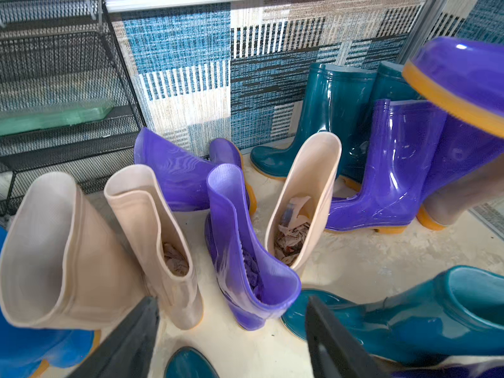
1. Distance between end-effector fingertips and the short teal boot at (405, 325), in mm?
265
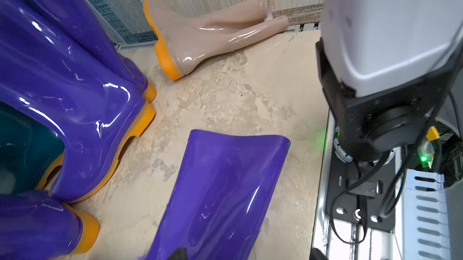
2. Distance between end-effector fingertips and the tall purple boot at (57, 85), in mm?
403
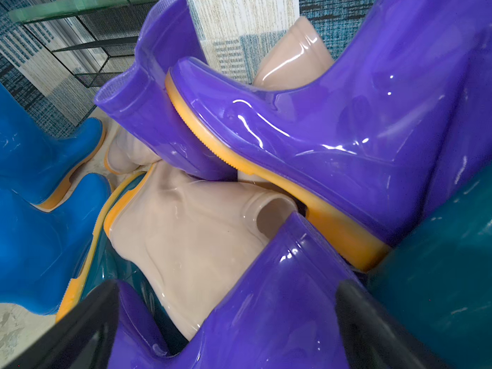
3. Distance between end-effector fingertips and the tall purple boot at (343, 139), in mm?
127
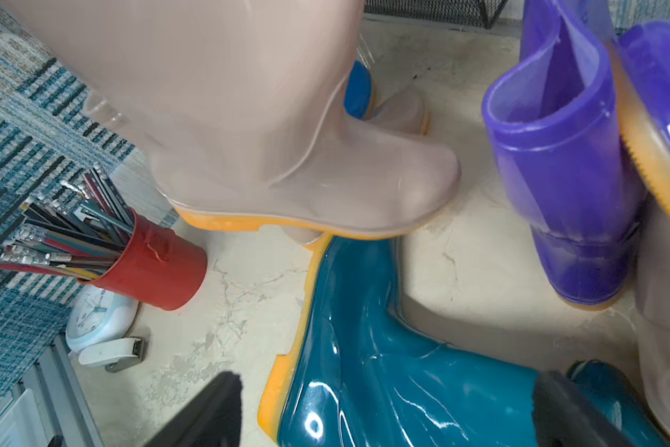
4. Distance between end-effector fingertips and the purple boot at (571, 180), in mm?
110
